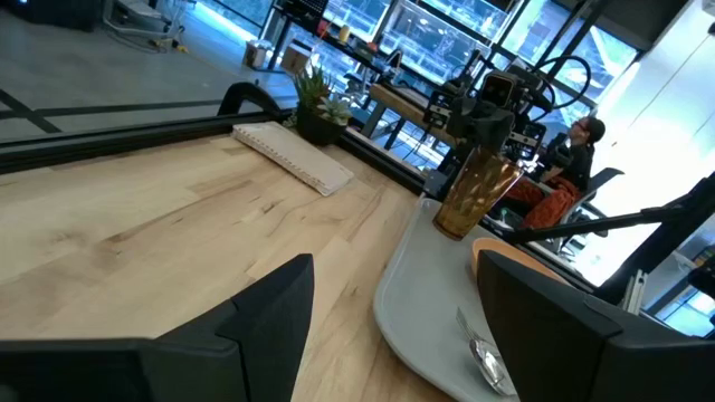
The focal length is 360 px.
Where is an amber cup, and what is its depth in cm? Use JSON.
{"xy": [489, 173], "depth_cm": 58.7}
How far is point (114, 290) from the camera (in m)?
0.250
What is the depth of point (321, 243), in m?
0.428
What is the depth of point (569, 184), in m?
2.522
